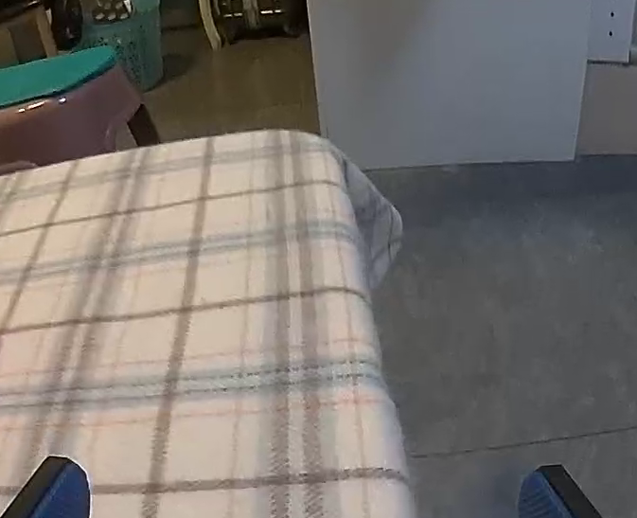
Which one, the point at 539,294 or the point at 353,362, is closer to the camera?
the point at 353,362

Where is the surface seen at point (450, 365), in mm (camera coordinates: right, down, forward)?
(206, 163, 884)

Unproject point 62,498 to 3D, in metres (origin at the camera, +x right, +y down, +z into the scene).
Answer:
(-0.047, 0.044, 0.094)

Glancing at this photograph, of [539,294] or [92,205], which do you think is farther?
[539,294]

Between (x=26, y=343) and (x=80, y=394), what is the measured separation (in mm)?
52

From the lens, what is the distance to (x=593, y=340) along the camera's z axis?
894mm

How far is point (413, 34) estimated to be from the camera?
45.18 inches

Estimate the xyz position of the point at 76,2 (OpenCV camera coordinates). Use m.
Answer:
(-0.760, -0.830, 1.619)

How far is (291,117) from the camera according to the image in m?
1.673

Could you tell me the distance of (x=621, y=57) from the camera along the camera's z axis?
119.5 centimetres

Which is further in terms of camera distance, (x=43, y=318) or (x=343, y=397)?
(x=43, y=318)

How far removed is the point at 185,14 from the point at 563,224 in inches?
74.77

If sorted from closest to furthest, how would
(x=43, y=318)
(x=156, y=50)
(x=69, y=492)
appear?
(x=69, y=492)
(x=43, y=318)
(x=156, y=50)

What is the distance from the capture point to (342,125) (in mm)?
1283

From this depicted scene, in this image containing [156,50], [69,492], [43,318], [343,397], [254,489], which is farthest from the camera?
[156,50]

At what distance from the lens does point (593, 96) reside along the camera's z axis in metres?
1.252

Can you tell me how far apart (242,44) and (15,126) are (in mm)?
1752

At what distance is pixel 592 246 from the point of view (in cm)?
108.4

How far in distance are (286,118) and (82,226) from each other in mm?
1401

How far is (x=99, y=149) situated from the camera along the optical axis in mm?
747

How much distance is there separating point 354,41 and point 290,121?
0.517 m

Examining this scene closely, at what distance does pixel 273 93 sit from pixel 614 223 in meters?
1.134

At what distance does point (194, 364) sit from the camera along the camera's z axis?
0.236 metres
